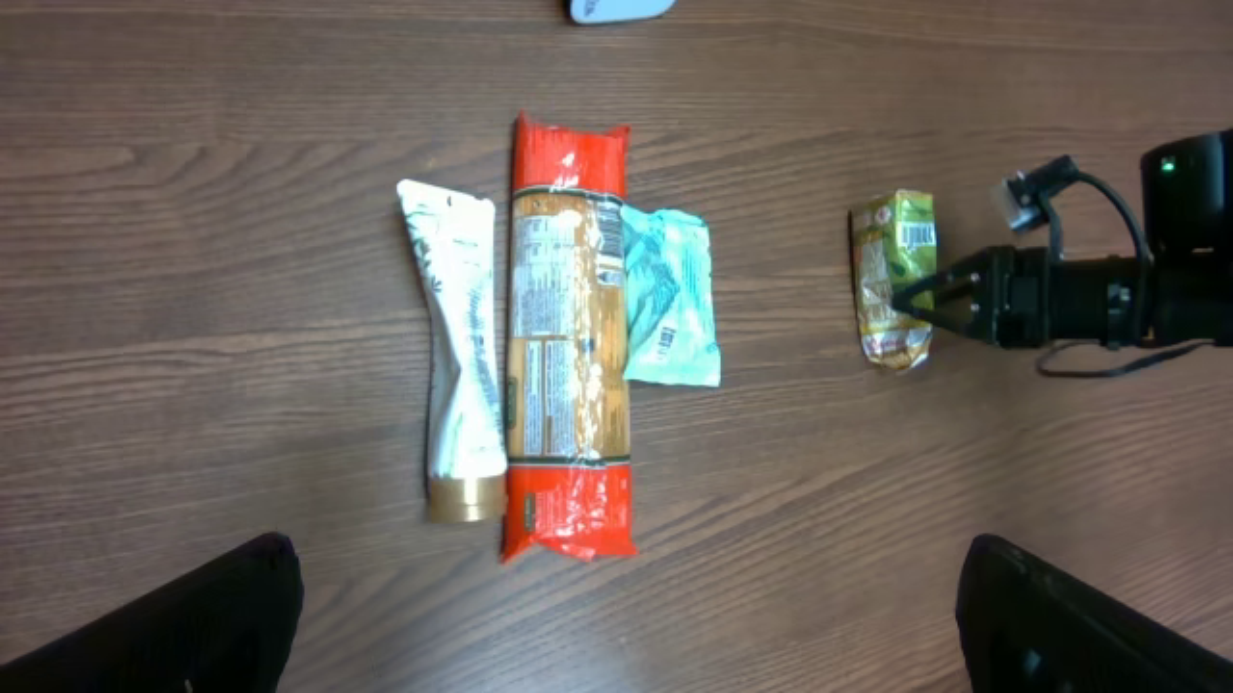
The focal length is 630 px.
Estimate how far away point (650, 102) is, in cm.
49.3
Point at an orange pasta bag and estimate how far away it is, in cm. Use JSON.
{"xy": [567, 387], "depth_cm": 40.6}
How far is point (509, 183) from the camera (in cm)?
45.0
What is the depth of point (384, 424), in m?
0.405
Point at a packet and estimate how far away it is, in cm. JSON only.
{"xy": [675, 347], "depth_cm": 43.9}
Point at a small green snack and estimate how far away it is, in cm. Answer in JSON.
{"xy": [892, 220], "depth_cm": 49.2}
